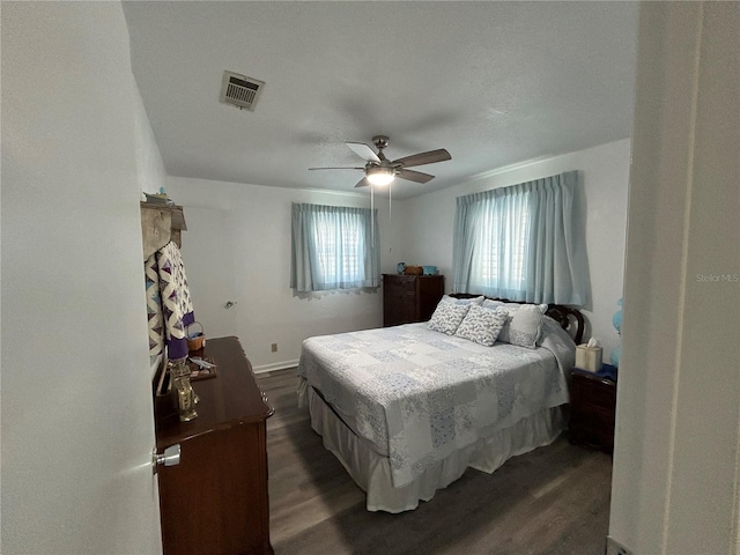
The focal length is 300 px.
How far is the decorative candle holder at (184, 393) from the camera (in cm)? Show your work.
Endpoints: (175, 359), (191, 420)
True size ≈ 26.9 cm
Size in pixels = √((191 − 175)² + (420 − 359)²) = 63 px
Distance from the camera = focal length × true size ÷ size in pixels = 300 × 26.9 ÷ 63 = 128.1 cm
